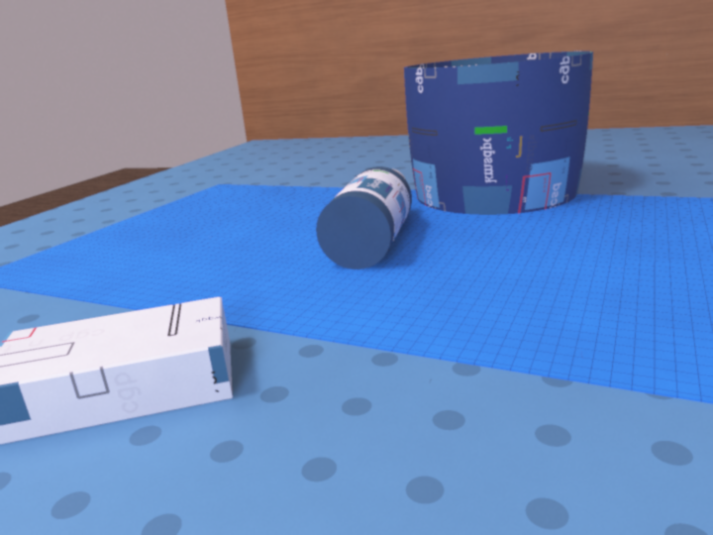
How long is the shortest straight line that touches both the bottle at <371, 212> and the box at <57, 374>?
around 104 mm
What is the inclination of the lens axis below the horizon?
around 21°
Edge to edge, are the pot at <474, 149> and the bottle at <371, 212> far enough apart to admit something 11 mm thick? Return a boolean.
true
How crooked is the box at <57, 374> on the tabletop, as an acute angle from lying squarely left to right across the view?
around 13°
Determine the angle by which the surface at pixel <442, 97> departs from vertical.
around 1°
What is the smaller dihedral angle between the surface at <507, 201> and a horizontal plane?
around 83°
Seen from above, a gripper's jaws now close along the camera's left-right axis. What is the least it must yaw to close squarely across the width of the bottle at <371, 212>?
around 16°
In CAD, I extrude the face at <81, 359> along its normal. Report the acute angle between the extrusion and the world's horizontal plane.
around 90°
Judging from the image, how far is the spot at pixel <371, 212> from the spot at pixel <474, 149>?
around 135 mm
